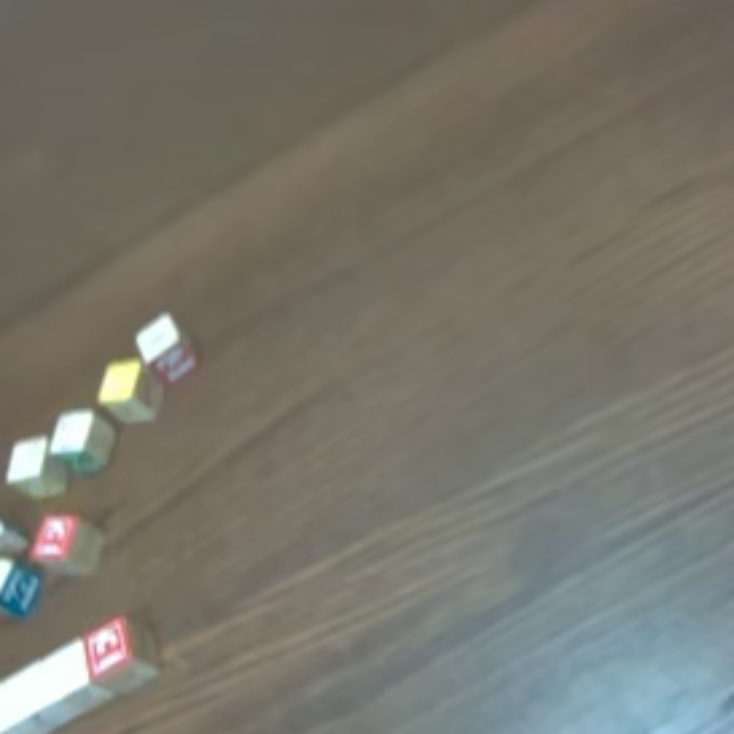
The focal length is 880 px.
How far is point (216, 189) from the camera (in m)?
0.729
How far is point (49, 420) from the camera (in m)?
0.676
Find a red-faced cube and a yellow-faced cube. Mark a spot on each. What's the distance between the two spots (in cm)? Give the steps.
Red-faced cube: at (71, 541), depth: about 55.9 cm
Yellow-faced cube: at (130, 393), depth: about 60.6 cm
Difference across the image: about 10.1 cm
Depth difference = 60.6 - 55.9 = 4.7 cm
Straight-line distance = sqrt(difference across the image^2 + depth difference^2) = sqrt(10.1^2 + 4.7^2) = 11.1 cm
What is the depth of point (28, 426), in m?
0.681
